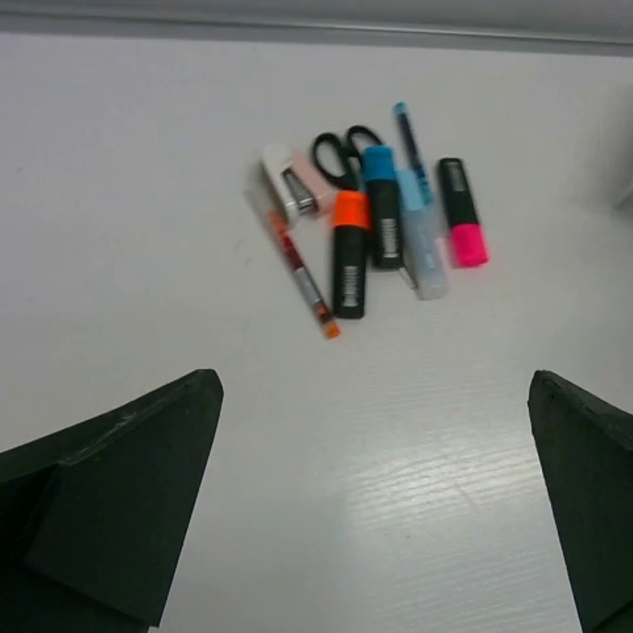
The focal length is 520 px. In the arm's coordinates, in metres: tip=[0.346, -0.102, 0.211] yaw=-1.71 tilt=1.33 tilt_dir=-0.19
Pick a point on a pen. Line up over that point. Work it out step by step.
Pen: at (402, 112)
Where the gripper would land: (322, 482)
Offset right in the picture ≈ 0.056 m
Offset up in the picture ≈ 0.324 m
Picture right, in the arm's axes = (cos(yaw), sin(yaw)) = (cos(-1.71), sin(-1.71)) = (-0.139, -0.990)
Picture up, in the arm's axes = (-sin(yaw), cos(yaw)) = (0.990, -0.139)
Move = offset right × picture right + offset up × picture up = 0.056 × (-0.139, -0.990) + 0.324 × (0.990, -0.139) = (0.313, -0.100) m
New position = tip + move = (0.346, -0.102) + (0.313, -0.100) = (0.659, -0.202) m
Length of the move = √(0.313² + (-0.100)²) = 0.329 m
Already lined up (within 0.02 m)? 0.329 ≥ 0.02, so no
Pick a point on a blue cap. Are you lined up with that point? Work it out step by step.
Blue cap: at (379, 158)
Where the gripper would land: (322, 482)
Offset right in the picture ≈ 0.031 m
Offset up in the picture ≈ 0.252 m
Picture right, in the arm's axes = (cos(yaw), sin(yaw)) = (cos(-1.71), sin(-1.71)) = (-0.139, -0.990)
Picture up, in the arm's axes = (-sin(yaw), cos(yaw)) = (0.990, -0.139)
Move = offset right × picture right + offset up × picture up = 0.031 × (-0.139, -0.990) + 0.252 × (0.990, -0.139) = (0.245, -0.066) m
New position = tip + move = (0.346, -0.102) + (0.245, -0.066) = (0.591, -0.168) m
Length of the move = √(0.245² + (-0.066)²) = 0.254 m
Lined up (within 0.02 m)? 0.254 ≥ 0.02, so no
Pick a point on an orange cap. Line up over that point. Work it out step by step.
Orange cap: at (352, 203)
Where the gripper would land: (322, 482)
Offset right in the picture ≈ 0.012 m
Offset up in the picture ≈ 0.211 m
Picture right, in the arm's axes = (cos(yaw), sin(yaw)) = (cos(-1.71), sin(-1.71)) = (-0.139, -0.990)
Picture up, in the arm's axes = (-sin(yaw), cos(yaw)) = (0.990, -0.139)
Move = offset right × picture right + offset up × picture up = 0.012 × (-0.139, -0.990) + 0.211 × (0.990, -0.139) = (0.207, -0.041) m
New position = tip + move = (0.346, -0.102) + (0.207, -0.041) = (0.553, -0.143) m
Length of the move = √(0.207² + (-0.041)²) = 0.211 m
Already lined up (within 0.02 m)? 0.211 ≥ 0.02, so no
